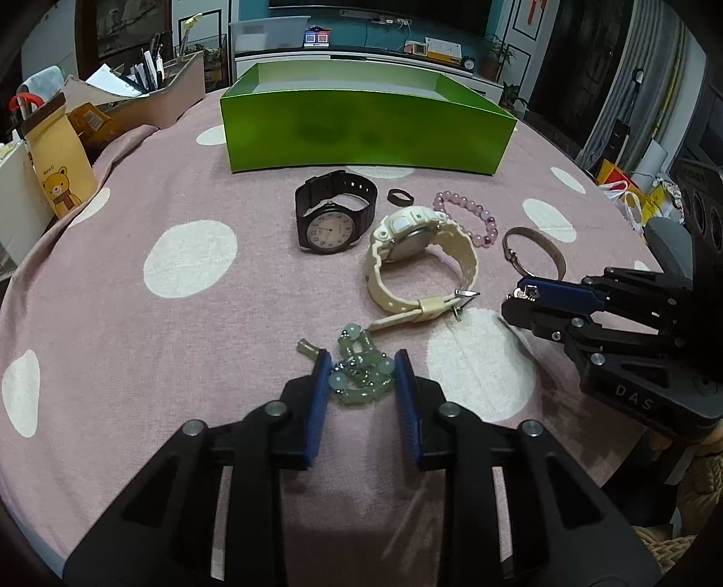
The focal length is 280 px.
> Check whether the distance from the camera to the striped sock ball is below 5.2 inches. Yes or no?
I can't spot any striped sock ball.
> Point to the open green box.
(366, 131)
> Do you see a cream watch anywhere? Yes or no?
yes
